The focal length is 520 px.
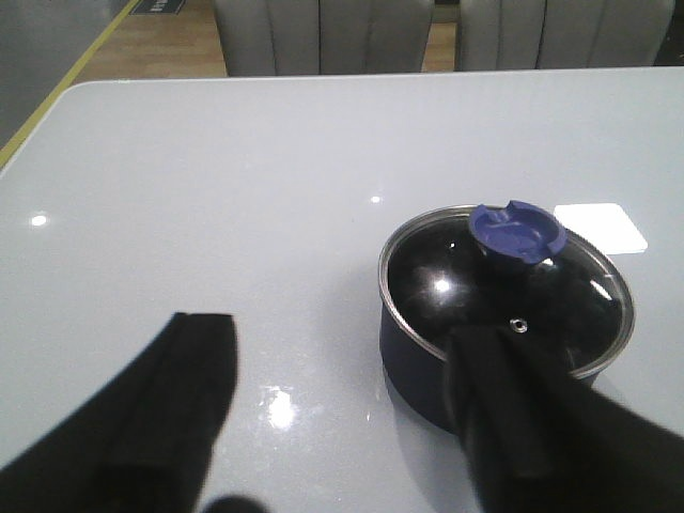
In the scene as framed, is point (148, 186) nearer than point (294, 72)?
Yes

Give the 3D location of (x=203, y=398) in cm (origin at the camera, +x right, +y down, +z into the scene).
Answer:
(-2.3, 2.7, 8.5)

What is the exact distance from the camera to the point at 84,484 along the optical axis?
6.4cm

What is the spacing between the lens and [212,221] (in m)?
0.56

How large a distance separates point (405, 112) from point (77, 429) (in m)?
0.72

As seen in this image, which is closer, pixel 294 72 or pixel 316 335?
pixel 316 335

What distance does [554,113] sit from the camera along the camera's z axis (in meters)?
0.76

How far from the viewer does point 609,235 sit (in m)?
0.55

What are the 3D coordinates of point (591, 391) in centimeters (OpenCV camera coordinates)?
(3.9, 2.5, 8.3)

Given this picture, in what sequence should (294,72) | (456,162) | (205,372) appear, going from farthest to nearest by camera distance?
(294,72) → (456,162) → (205,372)

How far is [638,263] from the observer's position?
51.7cm

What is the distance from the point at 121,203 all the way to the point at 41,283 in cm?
12.8

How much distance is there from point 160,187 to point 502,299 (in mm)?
421

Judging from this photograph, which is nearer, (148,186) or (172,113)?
(148,186)

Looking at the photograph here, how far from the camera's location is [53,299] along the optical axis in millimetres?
475

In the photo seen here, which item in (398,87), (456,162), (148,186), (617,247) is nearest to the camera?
(617,247)

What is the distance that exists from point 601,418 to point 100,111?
79.1 centimetres

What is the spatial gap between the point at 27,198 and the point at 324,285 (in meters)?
0.36

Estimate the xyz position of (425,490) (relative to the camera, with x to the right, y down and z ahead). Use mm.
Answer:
(55, 169, 348)

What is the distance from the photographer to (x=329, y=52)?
129.0cm

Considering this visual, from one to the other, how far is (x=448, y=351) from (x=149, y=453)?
0.06 meters

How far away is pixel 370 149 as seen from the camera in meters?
0.68

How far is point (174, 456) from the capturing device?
0.07 meters
